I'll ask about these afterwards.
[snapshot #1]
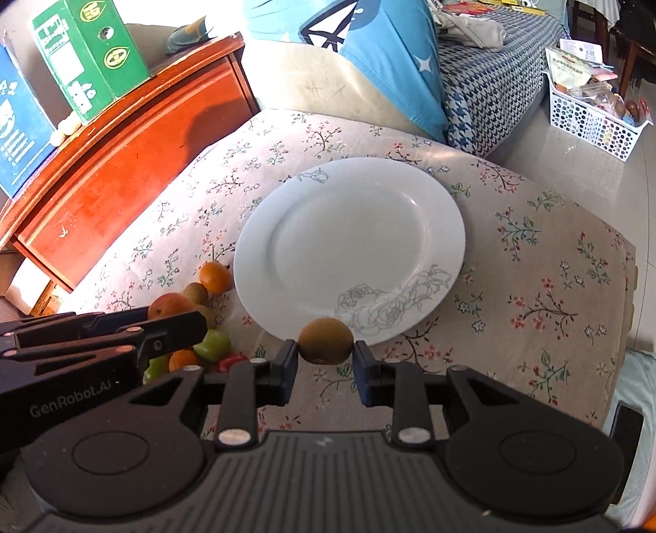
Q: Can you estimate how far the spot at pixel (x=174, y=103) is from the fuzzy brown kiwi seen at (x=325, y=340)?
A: Approx. 426 millimetres.
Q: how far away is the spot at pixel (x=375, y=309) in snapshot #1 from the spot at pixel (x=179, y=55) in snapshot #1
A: Approx. 536 millimetres.
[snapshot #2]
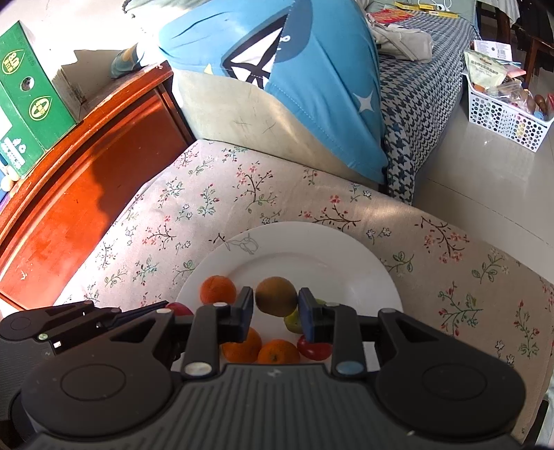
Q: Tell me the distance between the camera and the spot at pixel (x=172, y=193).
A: Approx. 351 millimetres.
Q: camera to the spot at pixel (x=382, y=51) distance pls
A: Approx. 351 millimetres.
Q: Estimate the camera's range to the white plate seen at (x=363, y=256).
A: Approx. 203 millimetres.
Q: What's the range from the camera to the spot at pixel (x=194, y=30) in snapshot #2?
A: Approx. 221 millimetres.
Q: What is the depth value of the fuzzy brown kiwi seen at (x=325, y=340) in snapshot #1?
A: Approx. 140 millimetres.
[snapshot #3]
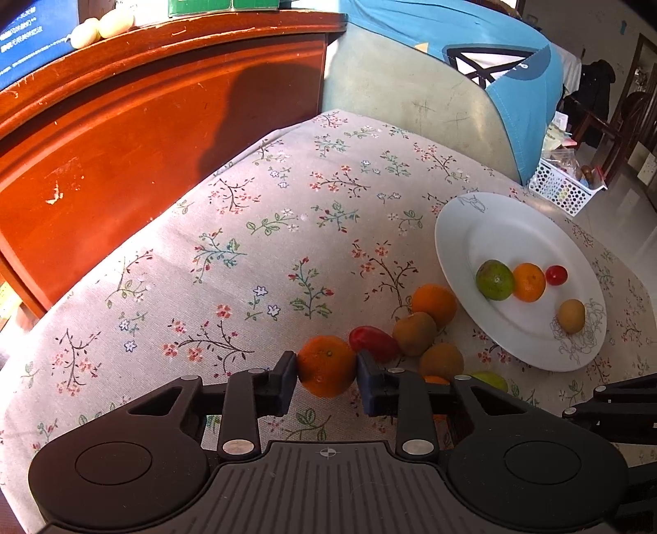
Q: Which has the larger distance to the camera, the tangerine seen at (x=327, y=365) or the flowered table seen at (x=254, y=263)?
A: The flowered table.
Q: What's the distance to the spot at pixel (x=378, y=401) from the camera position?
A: Approx. 104 millimetres.
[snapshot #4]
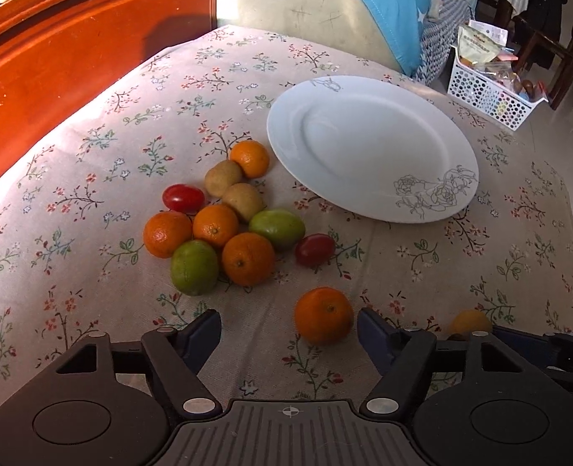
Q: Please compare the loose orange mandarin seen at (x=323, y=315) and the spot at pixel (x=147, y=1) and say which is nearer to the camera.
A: The loose orange mandarin seen at (x=323, y=315).
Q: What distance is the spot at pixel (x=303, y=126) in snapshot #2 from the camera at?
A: Approx. 249 millimetres.
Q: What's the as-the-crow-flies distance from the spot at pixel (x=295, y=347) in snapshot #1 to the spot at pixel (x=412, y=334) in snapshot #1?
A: Approx. 110 millimetres.
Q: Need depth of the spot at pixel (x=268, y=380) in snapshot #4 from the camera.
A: Approx. 156 millimetres.
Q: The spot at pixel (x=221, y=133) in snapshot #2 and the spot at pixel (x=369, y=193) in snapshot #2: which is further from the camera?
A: The spot at pixel (x=221, y=133) in snapshot #2.
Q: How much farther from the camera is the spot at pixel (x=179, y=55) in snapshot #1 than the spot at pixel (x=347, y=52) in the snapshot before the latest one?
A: 53 millimetres.
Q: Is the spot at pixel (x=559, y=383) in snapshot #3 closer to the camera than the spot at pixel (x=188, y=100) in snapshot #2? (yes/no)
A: Yes.
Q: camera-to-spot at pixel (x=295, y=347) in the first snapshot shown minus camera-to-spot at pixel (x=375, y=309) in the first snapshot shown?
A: Approx. -85 millimetres.
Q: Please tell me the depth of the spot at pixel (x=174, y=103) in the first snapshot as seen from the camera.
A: Approx. 364 millimetres.
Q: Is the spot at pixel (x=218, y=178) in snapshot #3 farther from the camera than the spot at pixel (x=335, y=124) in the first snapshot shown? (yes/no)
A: No.
